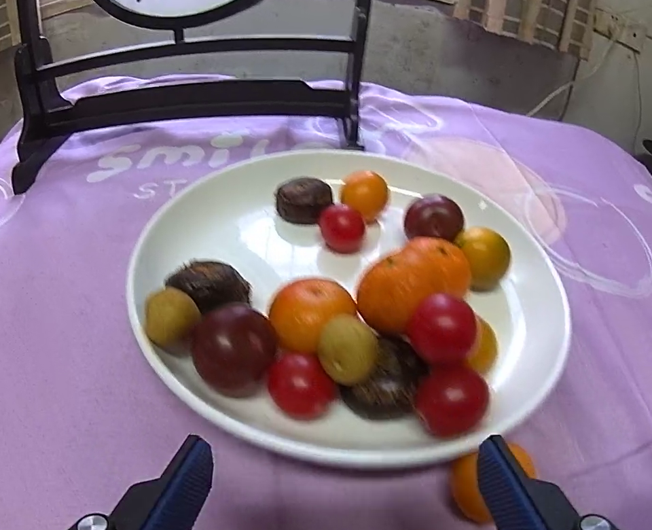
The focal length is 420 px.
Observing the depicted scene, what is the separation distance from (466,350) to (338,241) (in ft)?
0.415

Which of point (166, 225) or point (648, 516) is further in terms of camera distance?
point (166, 225)

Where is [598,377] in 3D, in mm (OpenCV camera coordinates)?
(171, 64, 215)

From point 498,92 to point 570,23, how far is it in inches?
12.15

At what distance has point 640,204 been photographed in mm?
382

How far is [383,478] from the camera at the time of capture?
0.167 metres

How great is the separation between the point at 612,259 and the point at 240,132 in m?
0.371

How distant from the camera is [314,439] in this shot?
0.166 metres

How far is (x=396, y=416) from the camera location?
17.9 centimetres

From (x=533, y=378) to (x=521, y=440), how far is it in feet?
0.114

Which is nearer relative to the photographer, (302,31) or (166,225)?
(166,225)

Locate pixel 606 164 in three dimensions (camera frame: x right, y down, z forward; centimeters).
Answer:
(35.5, -14.6, 44.3)

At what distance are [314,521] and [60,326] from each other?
0.185 metres

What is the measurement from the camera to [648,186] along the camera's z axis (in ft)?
1.413

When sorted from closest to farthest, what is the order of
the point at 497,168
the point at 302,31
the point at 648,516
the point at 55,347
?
the point at 648,516
the point at 55,347
the point at 497,168
the point at 302,31

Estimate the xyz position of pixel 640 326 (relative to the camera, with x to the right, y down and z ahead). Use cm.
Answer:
(23.7, 3.6, 24.8)

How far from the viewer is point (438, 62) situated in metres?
0.945

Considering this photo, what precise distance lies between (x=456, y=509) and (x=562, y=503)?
0.101 metres

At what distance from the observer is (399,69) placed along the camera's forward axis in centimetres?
96.3

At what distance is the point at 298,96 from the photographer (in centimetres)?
39.3

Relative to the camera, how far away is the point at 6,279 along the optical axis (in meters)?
0.241

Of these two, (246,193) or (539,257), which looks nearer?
(539,257)

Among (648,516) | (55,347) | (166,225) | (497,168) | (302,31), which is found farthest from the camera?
(302,31)
